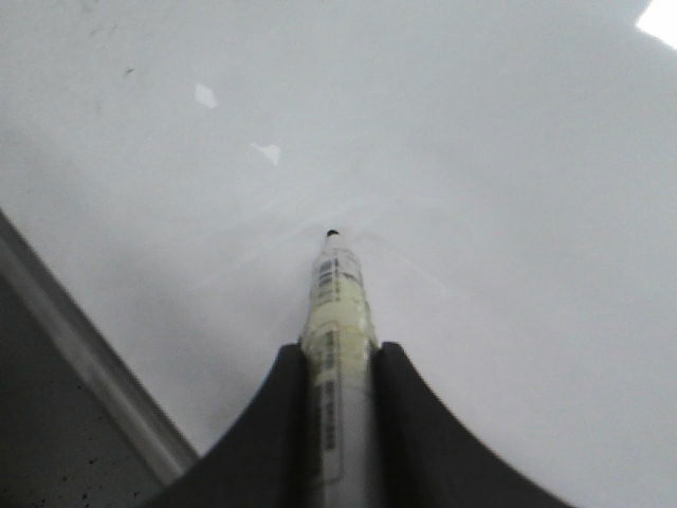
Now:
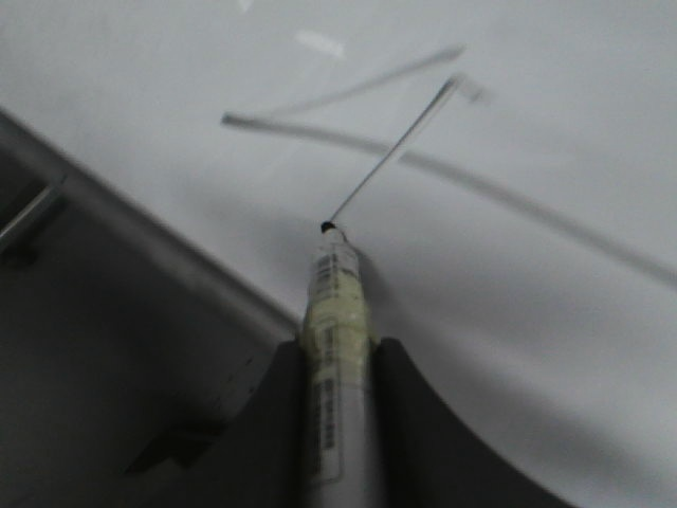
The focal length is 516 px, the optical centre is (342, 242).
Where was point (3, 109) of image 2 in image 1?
out of view
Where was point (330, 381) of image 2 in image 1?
moved
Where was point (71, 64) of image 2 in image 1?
[73, 165]
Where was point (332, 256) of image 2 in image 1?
moved
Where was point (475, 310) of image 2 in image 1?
hidden
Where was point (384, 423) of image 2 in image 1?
on the gripper
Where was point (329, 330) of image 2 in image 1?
moved
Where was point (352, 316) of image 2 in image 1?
moved
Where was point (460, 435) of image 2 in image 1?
on the gripper
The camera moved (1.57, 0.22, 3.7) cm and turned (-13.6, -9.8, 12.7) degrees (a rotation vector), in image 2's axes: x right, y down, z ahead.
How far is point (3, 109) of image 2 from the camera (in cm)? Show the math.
Same point in image 1: out of view, so can't triangulate
Depth by eye ≈ 24.0 cm
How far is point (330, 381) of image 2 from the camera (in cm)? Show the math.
Same point in image 1: it moved, so can't triangulate
Depth by eye ≈ 9.8 cm
